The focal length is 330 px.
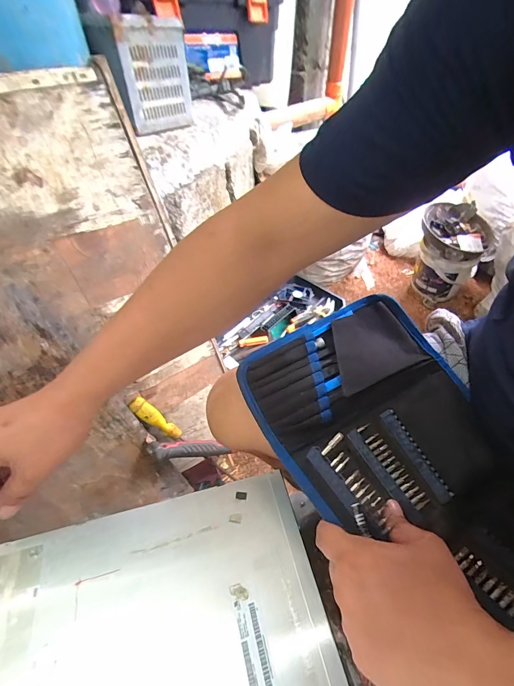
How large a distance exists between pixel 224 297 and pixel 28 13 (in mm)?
532

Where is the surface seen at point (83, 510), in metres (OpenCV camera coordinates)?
(-0.283, 0.289, 0.585)

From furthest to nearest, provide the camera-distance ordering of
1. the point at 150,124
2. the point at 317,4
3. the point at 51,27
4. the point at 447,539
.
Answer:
the point at 317,4, the point at 150,124, the point at 51,27, the point at 447,539

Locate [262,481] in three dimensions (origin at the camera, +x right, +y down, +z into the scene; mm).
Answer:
(11, 162, 369)

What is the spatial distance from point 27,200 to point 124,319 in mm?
311

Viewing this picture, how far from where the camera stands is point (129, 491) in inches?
24.88

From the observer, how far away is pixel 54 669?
0.879 ft

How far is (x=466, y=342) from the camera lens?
1.203 ft

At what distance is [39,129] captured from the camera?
47.9 cm

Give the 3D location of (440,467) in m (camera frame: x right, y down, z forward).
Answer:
(0.187, 0.127, 0.299)

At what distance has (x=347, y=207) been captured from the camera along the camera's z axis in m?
0.23

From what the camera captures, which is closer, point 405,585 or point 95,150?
point 405,585

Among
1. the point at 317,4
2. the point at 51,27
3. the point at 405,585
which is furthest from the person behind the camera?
the point at 317,4

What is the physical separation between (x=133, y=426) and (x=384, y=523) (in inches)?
19.26

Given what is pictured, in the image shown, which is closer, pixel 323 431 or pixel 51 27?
pixel 323 431

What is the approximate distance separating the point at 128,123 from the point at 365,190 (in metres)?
0.42

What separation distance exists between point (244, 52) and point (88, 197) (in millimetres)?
735

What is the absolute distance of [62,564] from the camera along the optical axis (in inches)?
12.47

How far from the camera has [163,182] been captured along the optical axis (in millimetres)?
689

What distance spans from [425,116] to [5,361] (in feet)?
1.79

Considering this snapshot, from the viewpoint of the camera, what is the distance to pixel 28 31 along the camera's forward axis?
53.4 centimetres

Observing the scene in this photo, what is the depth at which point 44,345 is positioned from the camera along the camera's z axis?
512 mm
